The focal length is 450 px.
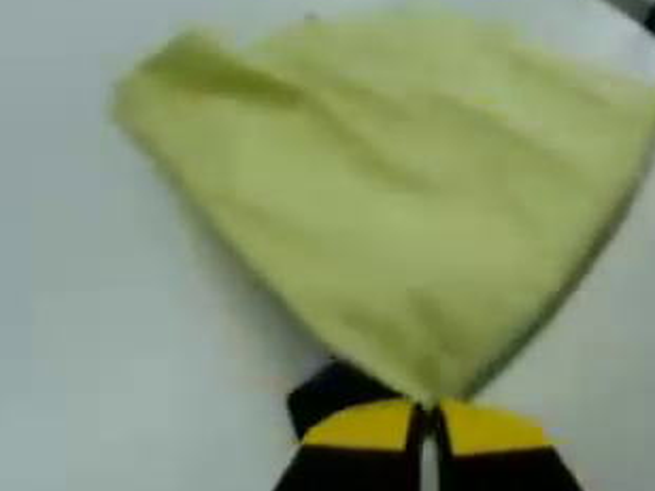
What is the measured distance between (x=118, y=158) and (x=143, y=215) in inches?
1.48

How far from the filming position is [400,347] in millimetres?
142

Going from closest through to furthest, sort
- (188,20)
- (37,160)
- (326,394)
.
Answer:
(326,394), (37,160), (188,20)

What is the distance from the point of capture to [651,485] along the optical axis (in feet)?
0.431

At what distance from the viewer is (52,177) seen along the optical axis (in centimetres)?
17.6

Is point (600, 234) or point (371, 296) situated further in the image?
point (600, 234)

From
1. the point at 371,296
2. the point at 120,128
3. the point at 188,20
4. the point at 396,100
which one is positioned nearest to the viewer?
the point at 371,296

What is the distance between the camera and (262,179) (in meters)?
0.184

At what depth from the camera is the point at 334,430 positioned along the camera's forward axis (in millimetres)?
100

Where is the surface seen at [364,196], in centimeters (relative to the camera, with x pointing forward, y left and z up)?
(18.7, -1.5, 2.0)

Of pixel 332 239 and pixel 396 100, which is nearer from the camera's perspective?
pixel 332 239

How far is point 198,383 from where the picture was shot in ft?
0.459

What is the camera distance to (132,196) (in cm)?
17.9

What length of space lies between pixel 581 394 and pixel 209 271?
155mm

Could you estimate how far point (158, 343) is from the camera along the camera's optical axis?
0.145 metres

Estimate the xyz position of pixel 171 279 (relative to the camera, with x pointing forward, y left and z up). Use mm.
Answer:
(161, 58, -13)

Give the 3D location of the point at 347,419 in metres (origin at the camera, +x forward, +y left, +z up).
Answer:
(0.105, -0.003, -0.042)

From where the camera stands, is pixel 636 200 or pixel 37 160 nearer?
pixel 37 160

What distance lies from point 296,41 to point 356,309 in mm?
186

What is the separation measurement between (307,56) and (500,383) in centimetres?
20.4

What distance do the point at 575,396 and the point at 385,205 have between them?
112mm

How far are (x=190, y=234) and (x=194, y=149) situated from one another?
43mm

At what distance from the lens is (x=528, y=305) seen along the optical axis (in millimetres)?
167
